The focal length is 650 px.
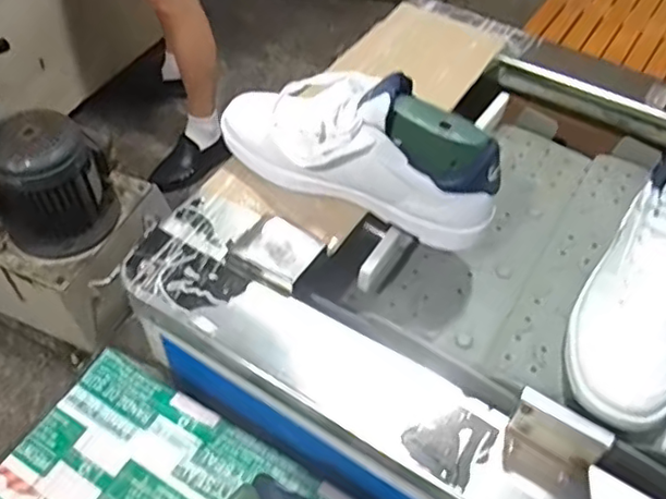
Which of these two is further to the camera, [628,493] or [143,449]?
[143,449]

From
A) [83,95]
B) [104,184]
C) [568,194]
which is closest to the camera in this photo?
[568,194]

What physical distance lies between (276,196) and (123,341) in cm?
93.5

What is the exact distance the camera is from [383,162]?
57.0 centimetres

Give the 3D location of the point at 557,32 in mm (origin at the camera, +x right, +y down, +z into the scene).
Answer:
(375, -364, 1089)

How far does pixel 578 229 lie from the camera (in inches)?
28.23

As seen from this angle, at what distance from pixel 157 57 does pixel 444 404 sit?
5.295 ft

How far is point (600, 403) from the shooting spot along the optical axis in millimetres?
560

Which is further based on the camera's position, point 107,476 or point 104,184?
point 104,184

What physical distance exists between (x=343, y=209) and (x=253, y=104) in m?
0.140

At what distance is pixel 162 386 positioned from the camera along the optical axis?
0.600 meters

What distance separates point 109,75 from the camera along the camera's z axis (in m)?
1.828

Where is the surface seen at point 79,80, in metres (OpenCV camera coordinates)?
(-0.696, -0.464, 1.754)

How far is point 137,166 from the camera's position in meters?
1.767

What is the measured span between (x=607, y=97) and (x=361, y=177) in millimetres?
389

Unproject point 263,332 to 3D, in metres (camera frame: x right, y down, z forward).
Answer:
(-0.062, 0.074, 0.570)

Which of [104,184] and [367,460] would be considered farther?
[104,184]

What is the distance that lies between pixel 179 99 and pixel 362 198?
136.5 centimetres

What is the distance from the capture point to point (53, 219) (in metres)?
1.236

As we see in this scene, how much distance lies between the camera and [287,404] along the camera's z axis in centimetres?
56.0

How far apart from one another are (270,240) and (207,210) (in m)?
0.080

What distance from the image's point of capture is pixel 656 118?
77.7 centimetres

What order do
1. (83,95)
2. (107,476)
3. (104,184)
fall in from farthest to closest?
(83,95)
(104,184)
(107,476)
